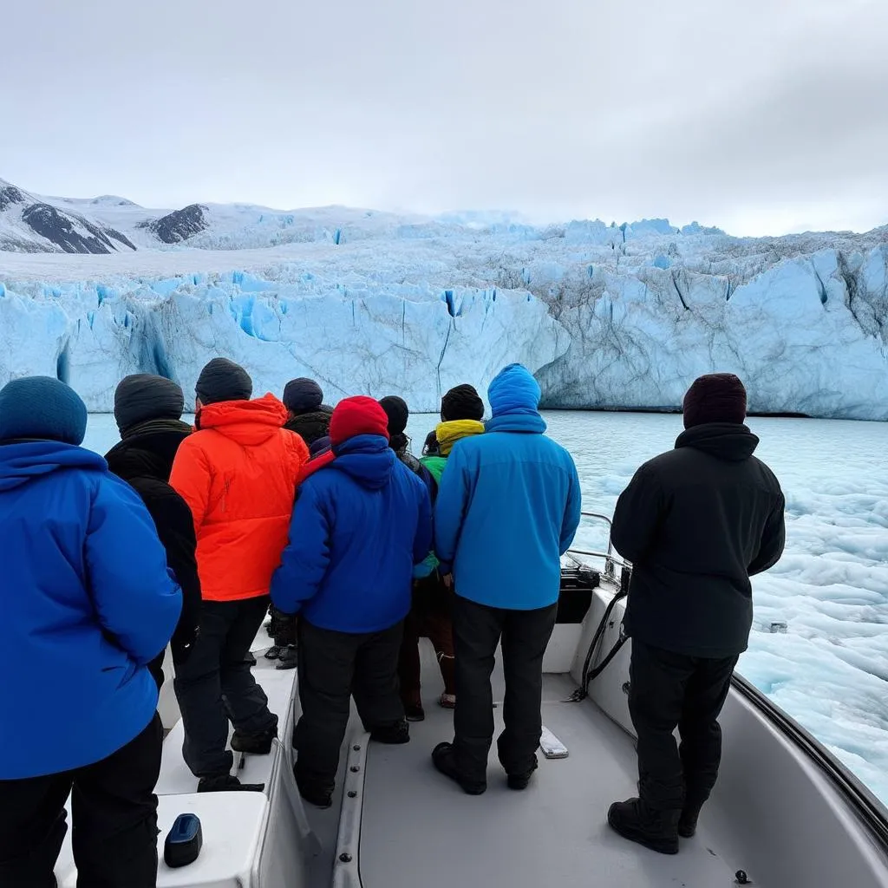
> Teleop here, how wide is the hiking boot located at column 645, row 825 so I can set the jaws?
0.14 m
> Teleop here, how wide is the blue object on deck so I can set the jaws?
0.09 m
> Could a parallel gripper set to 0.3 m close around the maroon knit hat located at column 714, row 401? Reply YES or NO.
YES
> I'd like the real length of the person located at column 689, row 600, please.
1.65 m
